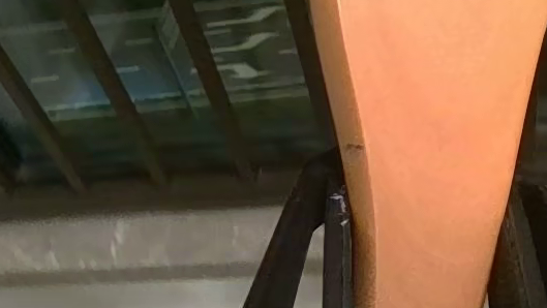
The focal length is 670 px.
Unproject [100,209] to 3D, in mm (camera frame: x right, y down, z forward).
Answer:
(-248, 82, 1025)

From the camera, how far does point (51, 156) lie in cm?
98.8

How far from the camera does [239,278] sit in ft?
3.39

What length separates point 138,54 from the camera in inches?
34.24

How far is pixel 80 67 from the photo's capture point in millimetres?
909

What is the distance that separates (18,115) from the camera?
102.6 centimetres

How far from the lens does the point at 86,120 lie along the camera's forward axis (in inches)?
37.93

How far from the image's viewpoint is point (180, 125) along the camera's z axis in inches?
37.33

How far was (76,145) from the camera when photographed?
1000mm

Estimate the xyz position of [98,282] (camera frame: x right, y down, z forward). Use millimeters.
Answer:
(-250, 188, 1013)

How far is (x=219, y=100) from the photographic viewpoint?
35.29 inches

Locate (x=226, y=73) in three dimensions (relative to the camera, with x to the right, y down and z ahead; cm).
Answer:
(-5.4, -10.0, 86.4)
